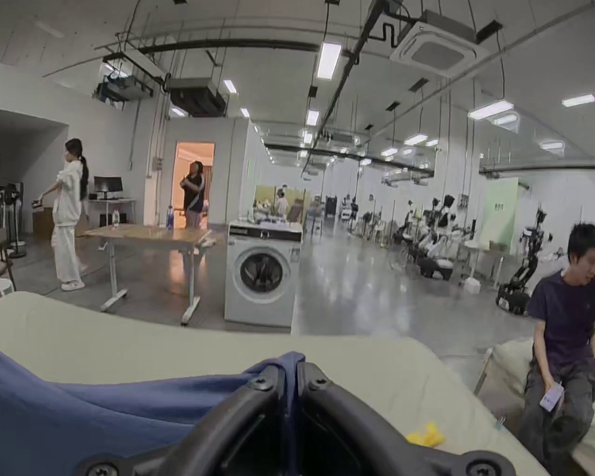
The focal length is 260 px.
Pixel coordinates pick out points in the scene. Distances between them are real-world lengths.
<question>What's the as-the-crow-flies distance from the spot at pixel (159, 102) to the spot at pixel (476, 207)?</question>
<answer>Around 870.8 cm</answer>
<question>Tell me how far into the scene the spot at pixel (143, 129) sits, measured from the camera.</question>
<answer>Around 561.2 cm</answer>
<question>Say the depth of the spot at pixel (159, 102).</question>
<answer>Around 561.2 cm</answer>
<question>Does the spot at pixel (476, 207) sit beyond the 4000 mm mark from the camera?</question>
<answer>Yes</answer>
